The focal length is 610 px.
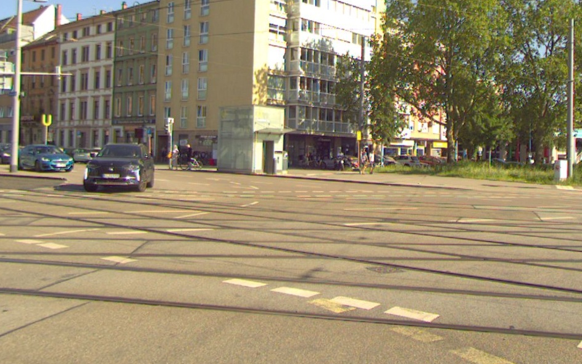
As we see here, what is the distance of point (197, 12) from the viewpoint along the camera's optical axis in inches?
2398

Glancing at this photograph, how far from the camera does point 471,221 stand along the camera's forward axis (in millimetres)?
12481

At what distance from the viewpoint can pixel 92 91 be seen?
248 feet

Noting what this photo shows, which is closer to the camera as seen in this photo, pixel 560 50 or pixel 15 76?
pixel 15 76

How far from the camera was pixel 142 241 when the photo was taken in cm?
924

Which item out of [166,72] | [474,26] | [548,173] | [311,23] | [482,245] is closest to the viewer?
[482,245]

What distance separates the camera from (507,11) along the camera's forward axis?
1990 inches

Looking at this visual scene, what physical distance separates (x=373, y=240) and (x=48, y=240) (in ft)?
15.7

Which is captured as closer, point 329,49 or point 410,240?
point 410,240

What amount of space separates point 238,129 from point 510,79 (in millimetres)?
24969

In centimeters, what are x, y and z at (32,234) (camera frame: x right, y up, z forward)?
(-398, -77, 975)

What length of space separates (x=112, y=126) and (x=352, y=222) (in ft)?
214

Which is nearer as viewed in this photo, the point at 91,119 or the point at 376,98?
the point at 376,98

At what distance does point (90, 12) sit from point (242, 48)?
28.7m

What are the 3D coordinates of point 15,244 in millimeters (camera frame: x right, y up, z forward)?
(-3796, -815, 8736)

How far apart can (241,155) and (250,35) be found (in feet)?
64.4

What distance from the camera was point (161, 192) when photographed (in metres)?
18.4

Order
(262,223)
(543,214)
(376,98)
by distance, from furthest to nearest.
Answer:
1. (376,98)
2. (543,214)
3. (262,223)

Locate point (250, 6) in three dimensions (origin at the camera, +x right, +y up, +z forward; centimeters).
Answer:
(-368, 1555, 5532)

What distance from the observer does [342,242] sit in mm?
9436

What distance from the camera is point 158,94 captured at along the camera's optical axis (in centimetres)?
6560

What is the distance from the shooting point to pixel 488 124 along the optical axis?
4145cm

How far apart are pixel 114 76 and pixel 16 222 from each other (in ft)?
212
